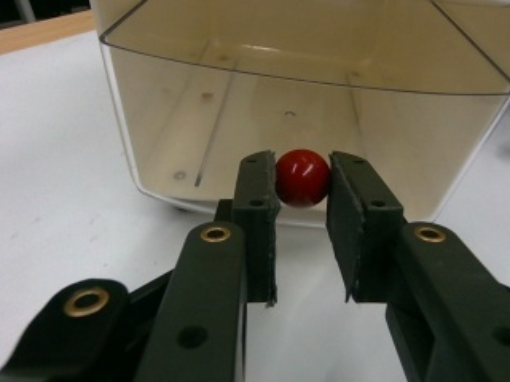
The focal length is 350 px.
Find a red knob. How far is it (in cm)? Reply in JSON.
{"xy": [302, 177], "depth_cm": 10.5}
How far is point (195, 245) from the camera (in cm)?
7.1
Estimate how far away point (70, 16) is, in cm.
35.9
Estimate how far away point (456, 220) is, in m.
0.18
